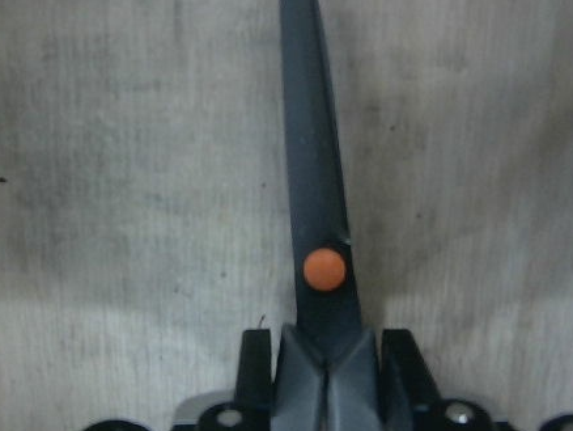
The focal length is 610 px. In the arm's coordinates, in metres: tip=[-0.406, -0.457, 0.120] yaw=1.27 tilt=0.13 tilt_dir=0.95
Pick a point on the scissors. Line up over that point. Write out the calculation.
Scissors: pixel (348, 425)
Where the gripper would land: (327, 405)
Error right in the picture: about 0.001 m
Error up in the picture: about 0.008 m (measured parallel to the ground, though from here the point appears below the landing spot)
Picture right, in the arm's axes = (cos(yaw), sin(yaw)) = (cos(1.27), sin(1.27)) = (0.296, 0.955)
Picture up, in the arm's axes = (-sin(yaw), cos(yaw)) = (-0.955, 0.296)
Move = error right * picture right + error up * picture up = 0.001 * (0.296, 0.955) + 0.008 * (-0.955, 0.296) = (-0.007, 0.003) m
Target = tip + move = (-0.406, -0.457) + (-0.007, 0.003) = (-0.413, -0.454) m
Length of the move = sqrt((-0.007)^2 + 0.003^2) = 0.008 m
Lined up before moving (within 0.02 m)? 0.008 < 0.02, so yes
